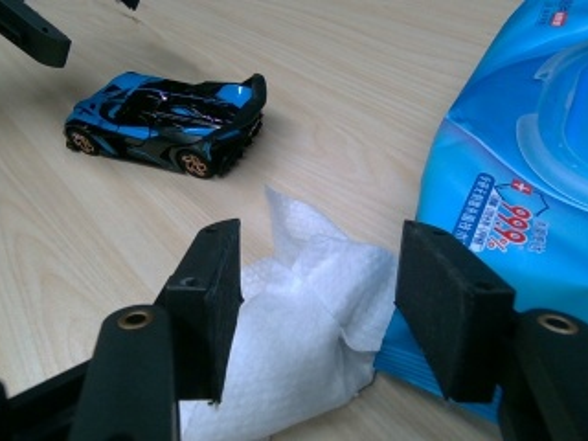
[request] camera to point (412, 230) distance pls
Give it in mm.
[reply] 95 mm
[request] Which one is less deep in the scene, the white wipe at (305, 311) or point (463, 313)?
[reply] Point (463, 313)
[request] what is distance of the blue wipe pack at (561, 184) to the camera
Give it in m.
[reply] 0.138 m
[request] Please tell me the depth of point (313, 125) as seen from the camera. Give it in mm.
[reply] 266 mm
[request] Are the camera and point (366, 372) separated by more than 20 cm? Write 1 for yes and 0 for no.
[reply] 0
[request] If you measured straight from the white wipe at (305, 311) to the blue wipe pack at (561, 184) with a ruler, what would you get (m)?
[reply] 0.099 m
